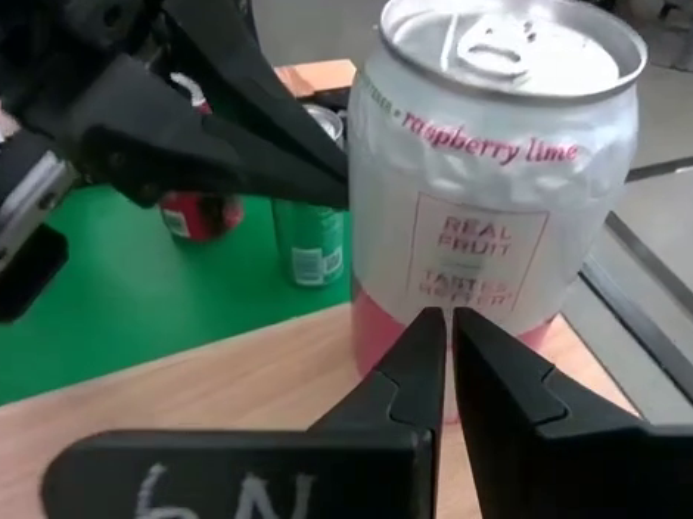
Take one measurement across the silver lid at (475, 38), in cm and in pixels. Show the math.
Real size: about 5.8 cm
Edges: (383, 32), (645, 50)
Apparent size = sqrt((645 - 383)^2 + (50 - 32)^2) = 263 px
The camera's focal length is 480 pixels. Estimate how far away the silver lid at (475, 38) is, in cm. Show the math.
Depth = focal length * real size / apparent size = 480 * 5.8 / 263 = 10.6 cm
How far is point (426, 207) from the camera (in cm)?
10.5
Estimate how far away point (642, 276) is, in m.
1.576
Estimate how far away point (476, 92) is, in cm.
9.5
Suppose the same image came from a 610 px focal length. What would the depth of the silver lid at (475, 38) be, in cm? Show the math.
Depth = focal length * real size / apparent size = 610 * 5.8 / 263 = 13.5 cm
